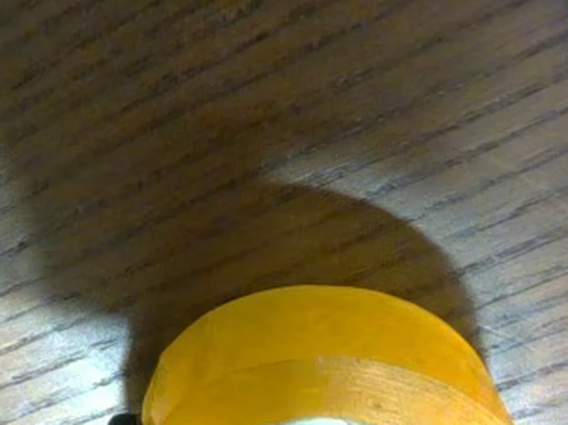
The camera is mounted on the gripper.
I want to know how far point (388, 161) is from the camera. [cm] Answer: 8.3 centimeters.
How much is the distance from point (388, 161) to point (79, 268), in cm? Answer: 4.6 centimeters.
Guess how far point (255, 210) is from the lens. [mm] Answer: 84 millimeters.
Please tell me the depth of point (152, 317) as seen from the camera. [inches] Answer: 3.6 inches.
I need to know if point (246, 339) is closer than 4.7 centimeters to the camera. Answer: No.
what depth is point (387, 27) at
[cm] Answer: 7.6 centimeters.
